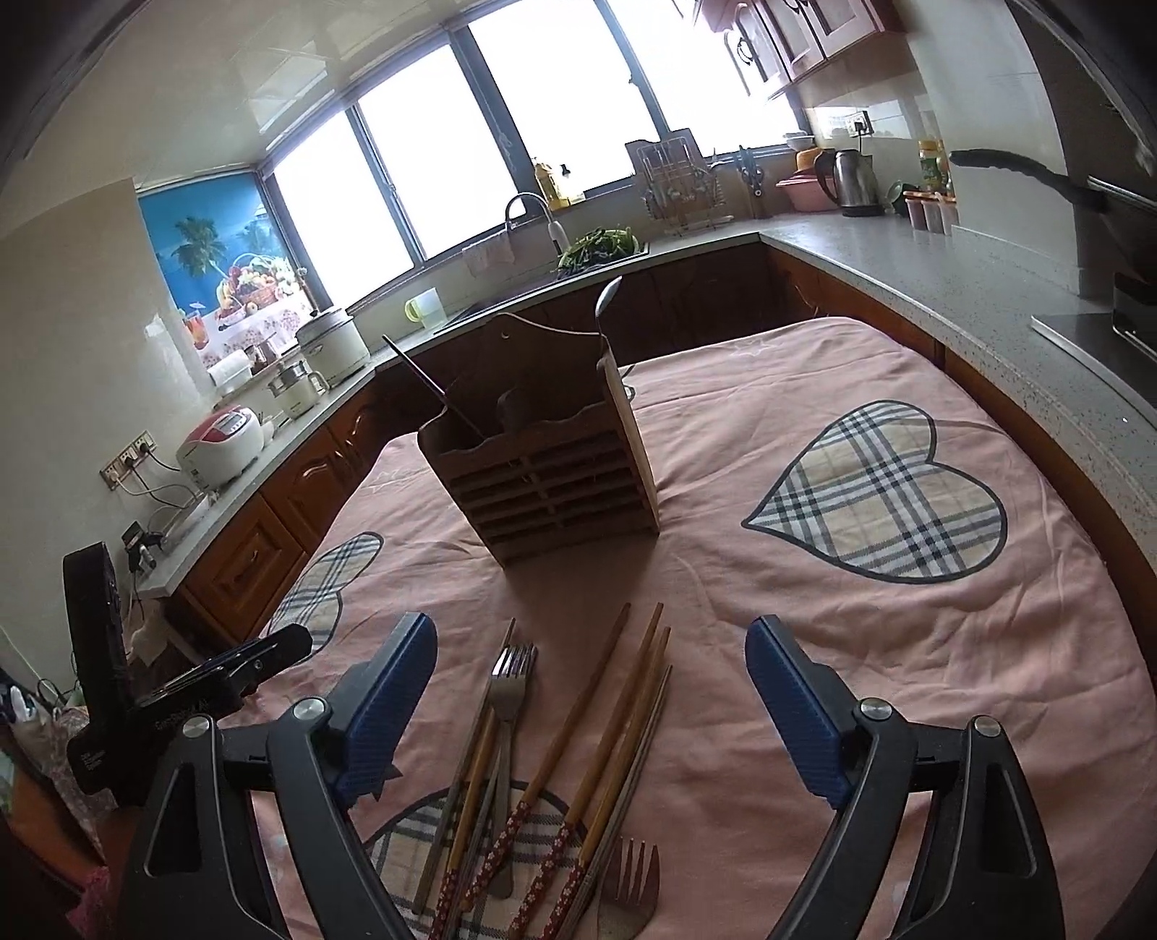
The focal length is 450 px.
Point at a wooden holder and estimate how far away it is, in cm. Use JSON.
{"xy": [560, 471], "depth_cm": 31.7}
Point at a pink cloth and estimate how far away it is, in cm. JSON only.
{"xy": [913, 657], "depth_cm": 17.8}
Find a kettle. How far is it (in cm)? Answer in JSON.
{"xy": [857, 191], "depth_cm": 91.9}
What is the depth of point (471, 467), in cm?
31.7
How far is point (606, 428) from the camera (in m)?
0.293
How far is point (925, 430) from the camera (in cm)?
29.1
